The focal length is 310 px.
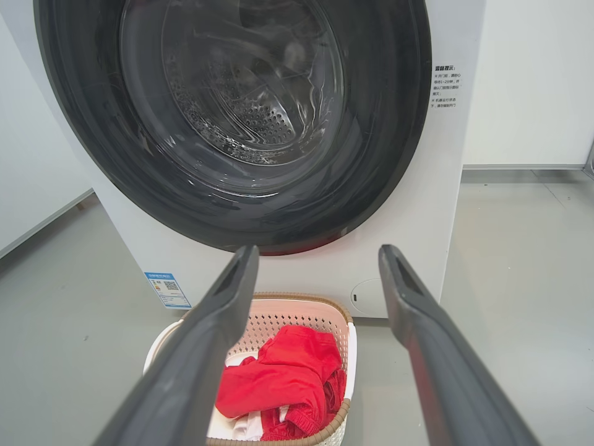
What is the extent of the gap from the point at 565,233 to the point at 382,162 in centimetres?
75.8

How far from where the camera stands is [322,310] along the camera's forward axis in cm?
50.7

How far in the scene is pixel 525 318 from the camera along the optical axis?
579 millimetres

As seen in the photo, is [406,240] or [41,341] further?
[41,341]

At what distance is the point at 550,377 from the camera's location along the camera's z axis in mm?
465

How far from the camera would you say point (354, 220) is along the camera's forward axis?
45.1cm

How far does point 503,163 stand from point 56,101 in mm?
1161

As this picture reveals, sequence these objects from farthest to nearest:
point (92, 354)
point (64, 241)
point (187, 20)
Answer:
point (64, 241)
point (92, 354)
point (187, 20)

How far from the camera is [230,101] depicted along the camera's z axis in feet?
1.567

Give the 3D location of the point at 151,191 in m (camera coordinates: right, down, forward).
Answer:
(-0.229, -0.050, 0.516)

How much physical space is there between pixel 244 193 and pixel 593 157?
3.716ft

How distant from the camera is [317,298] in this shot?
19.95 inches

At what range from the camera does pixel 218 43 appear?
43.2 cm

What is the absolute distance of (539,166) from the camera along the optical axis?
0.954 m

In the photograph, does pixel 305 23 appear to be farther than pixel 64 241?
No

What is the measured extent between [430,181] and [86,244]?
1.258m

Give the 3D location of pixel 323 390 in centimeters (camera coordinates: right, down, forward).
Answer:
(3.7, 23.2, 40.5)

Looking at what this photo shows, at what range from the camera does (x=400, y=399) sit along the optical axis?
1.606 ft

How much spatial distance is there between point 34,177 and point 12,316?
525mm

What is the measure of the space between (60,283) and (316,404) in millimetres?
988

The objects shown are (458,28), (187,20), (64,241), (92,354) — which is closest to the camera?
(458,28)

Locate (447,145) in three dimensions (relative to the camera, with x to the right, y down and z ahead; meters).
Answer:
(0.201, -0.104, 0.399)
